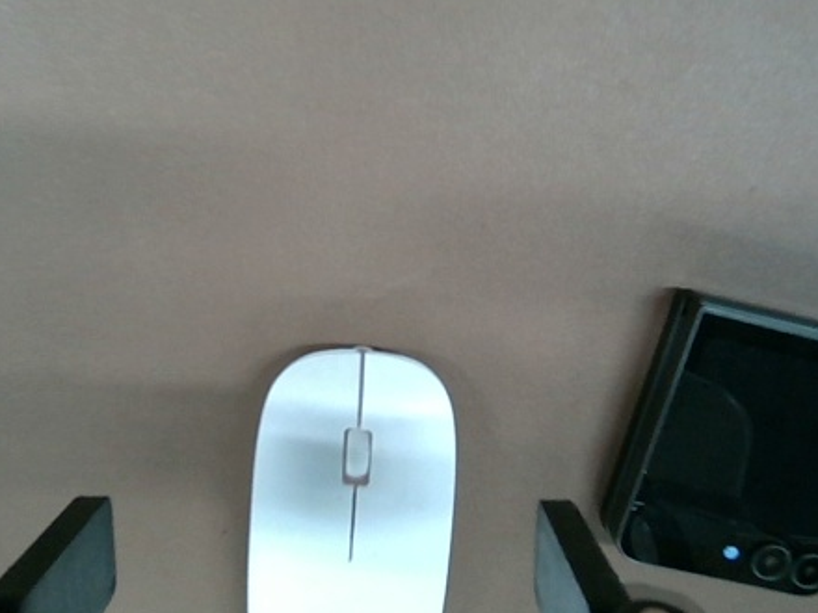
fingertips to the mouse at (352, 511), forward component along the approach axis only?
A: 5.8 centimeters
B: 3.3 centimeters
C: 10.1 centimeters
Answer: B
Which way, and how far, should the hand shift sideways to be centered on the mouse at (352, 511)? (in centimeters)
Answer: 0.5 centimeters right
